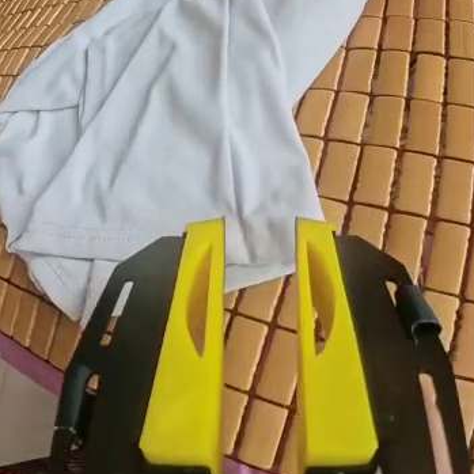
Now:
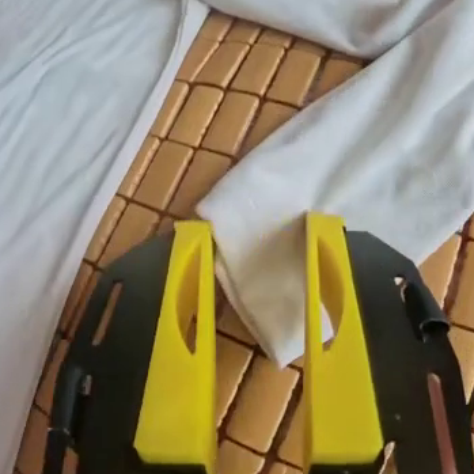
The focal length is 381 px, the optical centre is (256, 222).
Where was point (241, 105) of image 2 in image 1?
[466, 70]
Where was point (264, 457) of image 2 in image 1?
out of view
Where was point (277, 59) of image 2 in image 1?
out of view
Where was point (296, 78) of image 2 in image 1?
out of view
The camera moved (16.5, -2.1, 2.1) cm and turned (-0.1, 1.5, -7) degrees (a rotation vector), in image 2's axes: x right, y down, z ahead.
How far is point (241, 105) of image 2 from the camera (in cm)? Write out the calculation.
Match in image 1: (466, 70)
Lens distortion: too large to triangulate
Estimated depth ≈ 21.9 cm
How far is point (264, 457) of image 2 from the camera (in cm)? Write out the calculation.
Match in image 1: out of view, so can't triangulate
Estimated depth ≈ 15.2 cm
